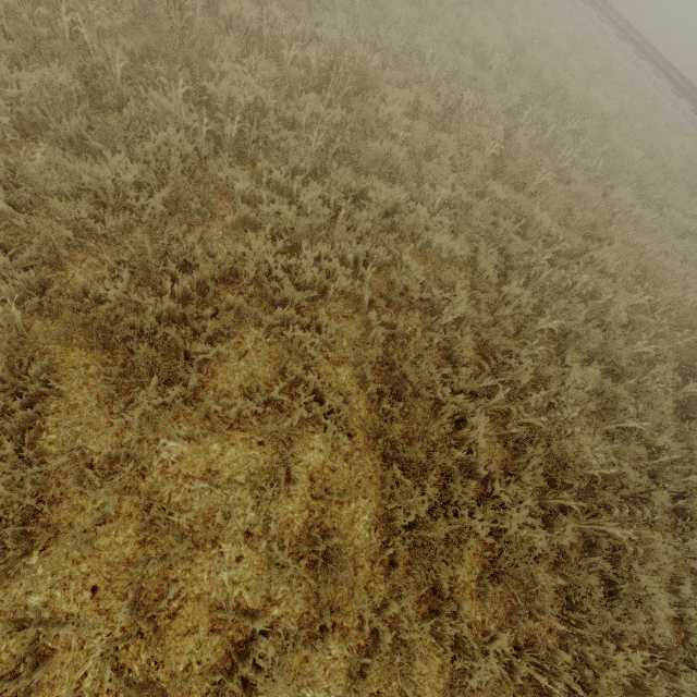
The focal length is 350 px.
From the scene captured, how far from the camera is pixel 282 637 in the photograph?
2.71m

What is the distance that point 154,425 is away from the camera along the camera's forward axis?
3240mm

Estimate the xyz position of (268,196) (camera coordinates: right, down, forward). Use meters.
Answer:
(-1.07, -2.04, 4.67)

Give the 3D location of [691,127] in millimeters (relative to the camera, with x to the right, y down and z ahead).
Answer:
(12377, -7969, 12594)

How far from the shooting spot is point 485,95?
7039 millimetres

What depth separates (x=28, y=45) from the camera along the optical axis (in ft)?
14.2

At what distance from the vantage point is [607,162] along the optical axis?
28.3 feet

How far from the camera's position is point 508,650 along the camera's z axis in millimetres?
3307

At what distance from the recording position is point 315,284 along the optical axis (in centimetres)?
440

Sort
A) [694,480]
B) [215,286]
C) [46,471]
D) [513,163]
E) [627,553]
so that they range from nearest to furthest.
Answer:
[46,471] < [215,286] < [627,553] < [694,480] < [513,163]

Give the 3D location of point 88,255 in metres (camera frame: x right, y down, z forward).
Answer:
(-2.82, -1.01, 3.78)

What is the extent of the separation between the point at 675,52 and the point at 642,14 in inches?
139

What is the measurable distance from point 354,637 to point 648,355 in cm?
642

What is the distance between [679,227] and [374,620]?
11.3m

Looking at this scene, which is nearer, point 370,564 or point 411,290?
point 370,564

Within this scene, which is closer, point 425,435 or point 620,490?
point 425,435

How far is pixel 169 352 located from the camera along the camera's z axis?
358 centimetres

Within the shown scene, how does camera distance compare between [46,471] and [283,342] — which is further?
[283,342]

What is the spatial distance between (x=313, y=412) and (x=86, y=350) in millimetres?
2281

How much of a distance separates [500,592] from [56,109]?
294 inches

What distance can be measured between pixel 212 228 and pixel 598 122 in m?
11.5

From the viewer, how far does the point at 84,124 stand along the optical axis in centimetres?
411

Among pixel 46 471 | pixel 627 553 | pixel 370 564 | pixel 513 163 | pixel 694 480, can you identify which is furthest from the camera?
pixel 513 163
